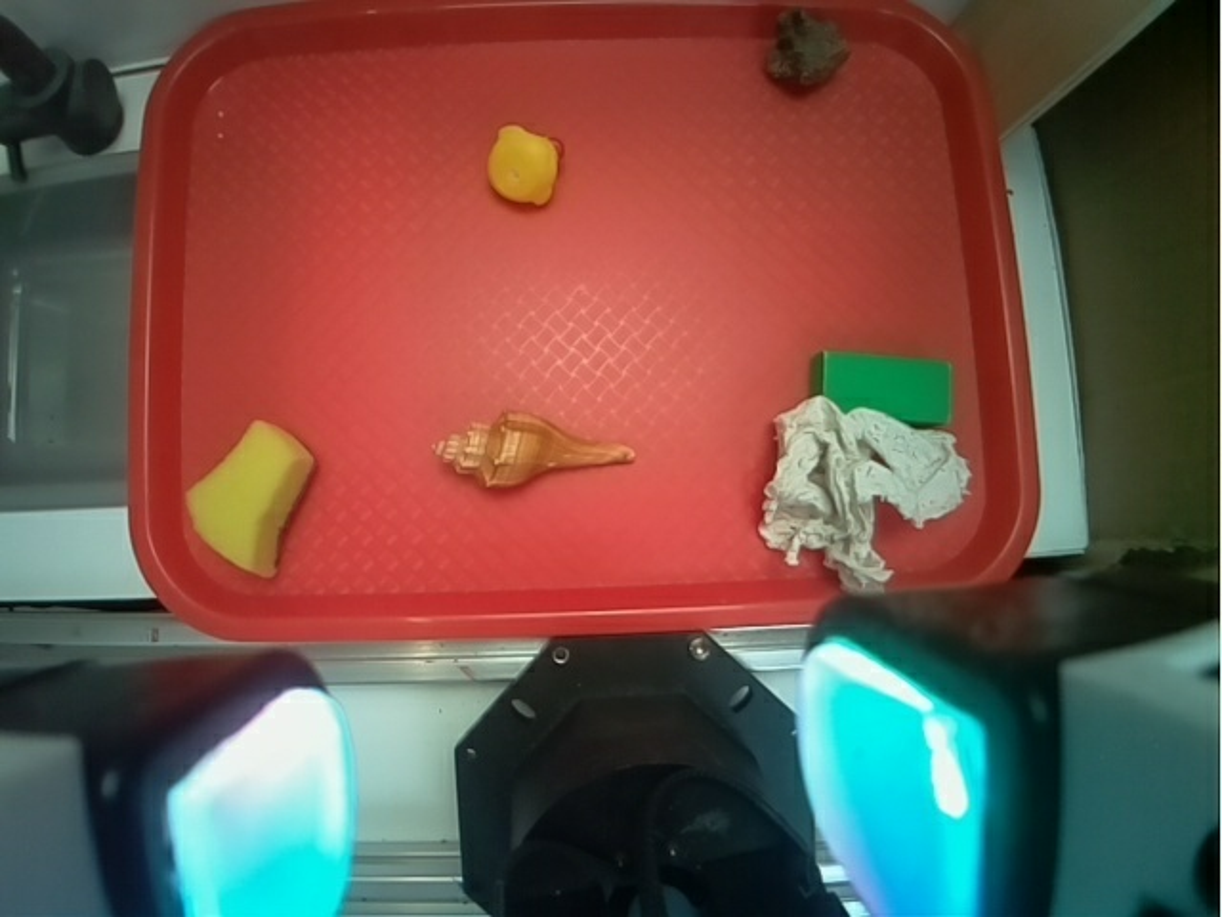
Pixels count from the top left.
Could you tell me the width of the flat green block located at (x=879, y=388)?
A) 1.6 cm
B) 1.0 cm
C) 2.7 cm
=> C
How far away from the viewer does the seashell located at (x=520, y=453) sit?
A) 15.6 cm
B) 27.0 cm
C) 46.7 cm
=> B
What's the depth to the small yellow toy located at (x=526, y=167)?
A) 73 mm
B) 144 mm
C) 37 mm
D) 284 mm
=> D
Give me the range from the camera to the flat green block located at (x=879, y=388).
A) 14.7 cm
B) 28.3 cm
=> B
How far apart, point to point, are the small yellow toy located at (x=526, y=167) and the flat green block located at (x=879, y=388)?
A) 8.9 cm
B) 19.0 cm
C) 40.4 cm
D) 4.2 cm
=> B
